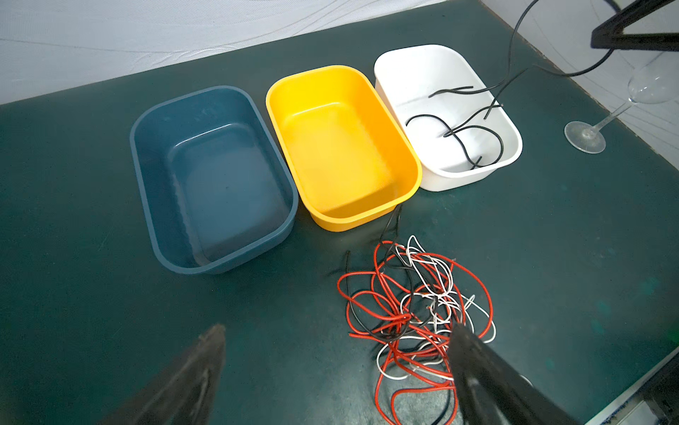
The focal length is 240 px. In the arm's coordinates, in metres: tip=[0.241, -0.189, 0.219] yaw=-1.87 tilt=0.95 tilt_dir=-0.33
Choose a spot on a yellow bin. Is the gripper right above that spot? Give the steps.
Yellow bin: pixel (354, 165)
Going straight down, the gripper lands at: (327, 338)
Gap right in the picture ≈ 0.038 m
Gap up in the picture ≈ 0.228 m
Picture right, in the arm's axes = (cos(yaw), sin(yaw)) = (cos(-1.87), sin(-1.87)) = (-0.295, -0.956)
Picture up, in the arm's axes = (-sin(yaw), cos(yaw)) = (0.956, -0.295)
Move = gap right × picture right + gap up × picture up = 0.038 × (-0.295, -0.956) + 0.228 × (0.956, -0.295) = (0.207, -0.104) m
Goal = tip + move = (0.241, -0.189) + (0.207, -0.104) = (0.448, -0.293) m
Length of the move = √(0.207² + (-0.104)²) = 0.232 m
Lined up (within 0.02 m)? 0.232 ≥ 0.02, so no
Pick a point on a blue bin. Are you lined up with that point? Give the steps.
Blue bin: pixel (218, 189)
Going straight down, the gripper lands at: (327, 338)
Gap right in the picture ≈ -0.166 m
Gap up in the picture ≈ 0.182 m
Picture right, in the arm's axes = (cos(yaw), sin(yaw)) = (cos(-1.87), sin(-1.87)) = (-0.295, -0.956)
Picture up, in the arm's axes = (-sin(yaw), cos(yaw)) = (0.956, -0.295)
Move = gap right × picture right + gap up × picture up = -0.166 × (-0.295, -0.956) + 0.182 × (0.956, -0.295) = (0.223, 0.105) m
Goal = tip + move = (0.241, -0.189) + (0.223, 0.105) = (0.464, -0.084) m
Length of the move = √(0.223² + 0.105²) = 0.246 m
Lined up (within 0.02 m)? 0.246 ≥ 0.02, so no
